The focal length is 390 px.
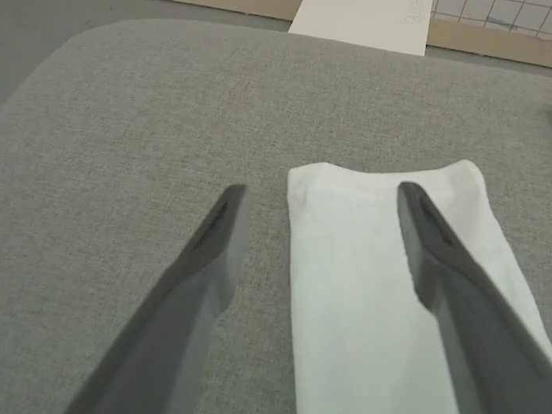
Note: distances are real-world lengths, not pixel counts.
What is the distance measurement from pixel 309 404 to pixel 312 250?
0.219ft

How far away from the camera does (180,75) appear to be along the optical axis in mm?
277

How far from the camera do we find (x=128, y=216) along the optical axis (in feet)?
0.717

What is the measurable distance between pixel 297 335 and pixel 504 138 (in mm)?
169

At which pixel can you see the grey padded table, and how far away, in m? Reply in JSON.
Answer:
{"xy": [83, 173], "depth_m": 0.237}

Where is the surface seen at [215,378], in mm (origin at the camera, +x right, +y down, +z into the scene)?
(-25, 72, 174)

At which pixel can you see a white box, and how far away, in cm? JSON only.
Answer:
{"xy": [368, 8], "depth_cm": 62.7}

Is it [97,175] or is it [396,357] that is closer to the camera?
[396,357]

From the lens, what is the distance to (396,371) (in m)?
0.165

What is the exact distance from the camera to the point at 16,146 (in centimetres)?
25.4

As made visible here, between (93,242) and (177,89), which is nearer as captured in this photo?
(93,242)

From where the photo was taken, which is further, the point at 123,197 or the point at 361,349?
the point at 123,197

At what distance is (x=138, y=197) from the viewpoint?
0.736ft

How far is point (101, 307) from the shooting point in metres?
0.195

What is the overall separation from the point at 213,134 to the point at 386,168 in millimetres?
108

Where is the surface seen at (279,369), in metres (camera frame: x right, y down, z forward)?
(0.002, 0.069, 0.172)

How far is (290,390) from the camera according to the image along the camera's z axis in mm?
168

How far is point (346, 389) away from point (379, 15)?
0.621 meters

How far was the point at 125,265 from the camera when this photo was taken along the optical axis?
0.670ft
